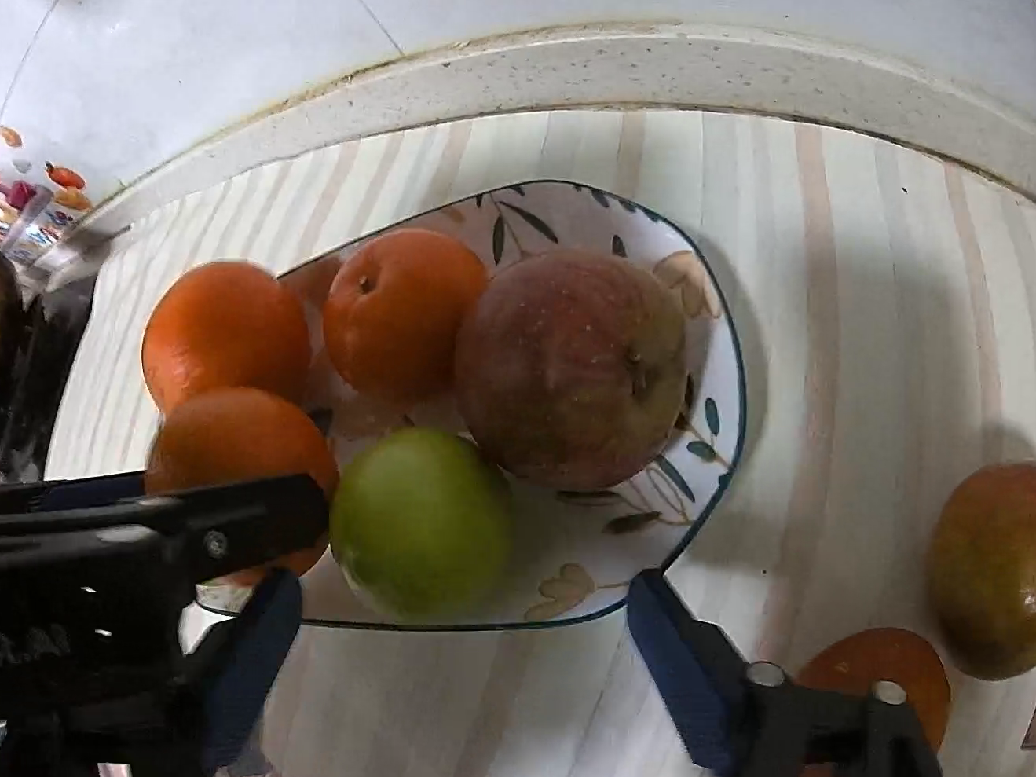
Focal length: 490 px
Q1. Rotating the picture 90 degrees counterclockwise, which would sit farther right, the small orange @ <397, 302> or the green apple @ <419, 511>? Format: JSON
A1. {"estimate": "the green apple"}

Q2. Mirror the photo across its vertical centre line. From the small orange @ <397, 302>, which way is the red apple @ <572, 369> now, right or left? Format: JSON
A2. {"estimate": "left"}

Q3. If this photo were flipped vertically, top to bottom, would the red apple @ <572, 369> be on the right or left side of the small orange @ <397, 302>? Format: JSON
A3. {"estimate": "right"}

